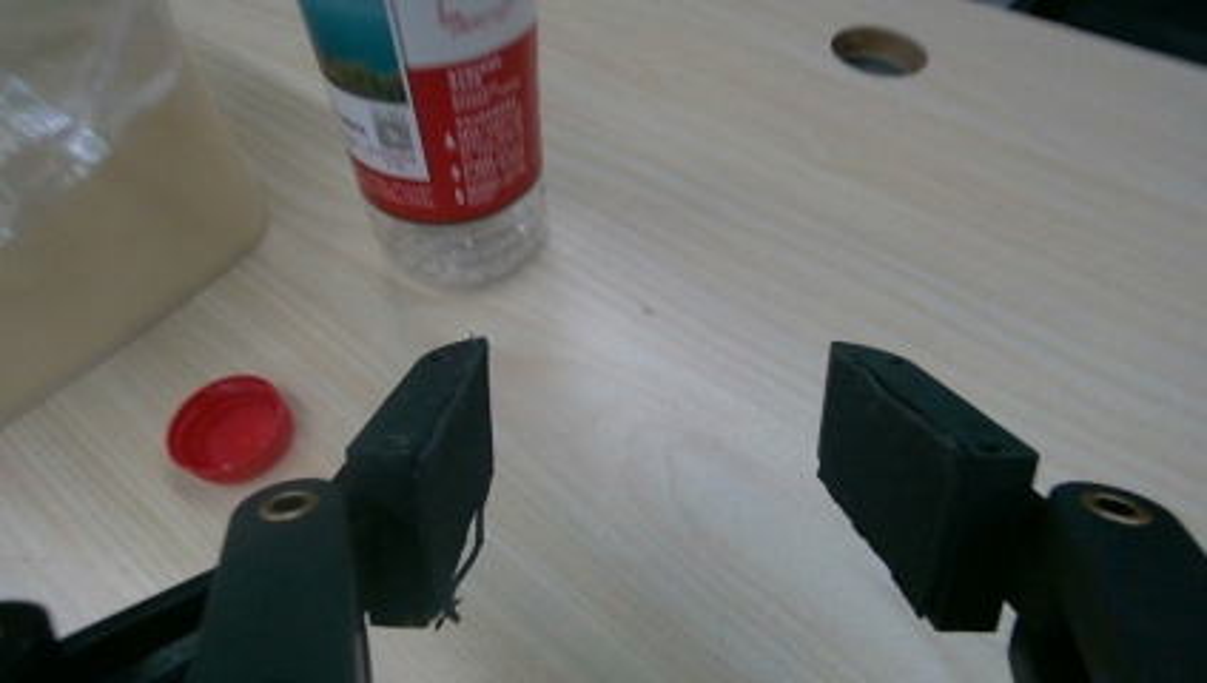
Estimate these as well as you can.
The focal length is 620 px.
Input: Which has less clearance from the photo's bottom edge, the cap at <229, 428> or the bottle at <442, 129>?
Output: the cap
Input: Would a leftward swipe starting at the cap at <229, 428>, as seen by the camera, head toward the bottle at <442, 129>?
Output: no
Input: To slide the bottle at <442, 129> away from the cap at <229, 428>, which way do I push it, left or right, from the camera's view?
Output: right
